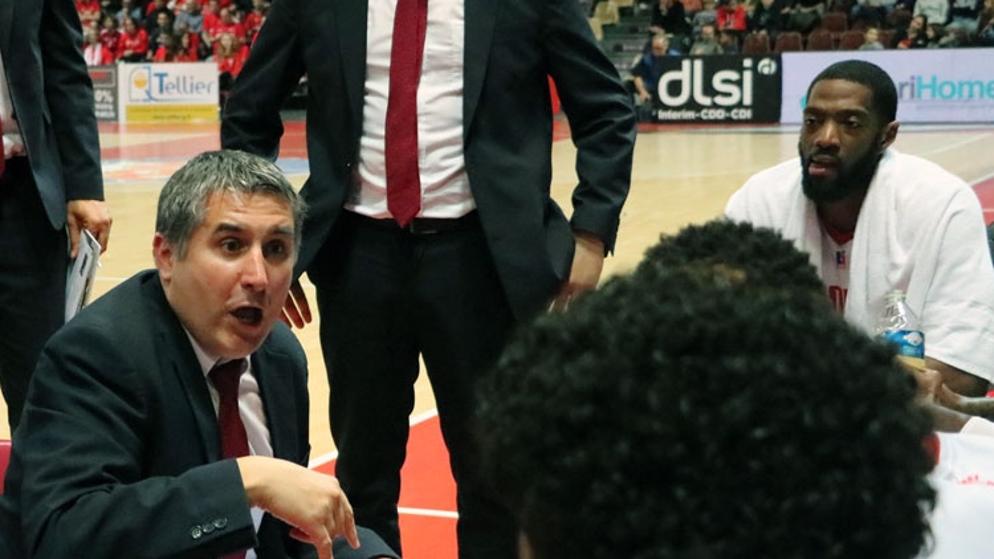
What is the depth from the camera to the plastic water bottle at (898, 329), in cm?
388.7
